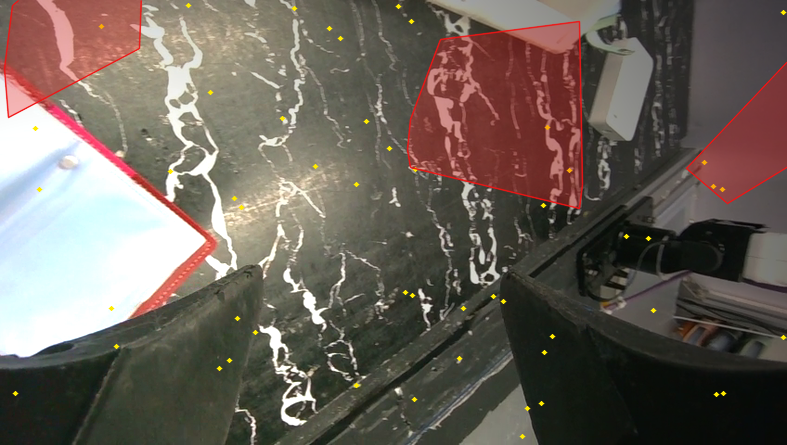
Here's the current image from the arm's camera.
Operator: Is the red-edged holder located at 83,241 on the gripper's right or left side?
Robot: Left.
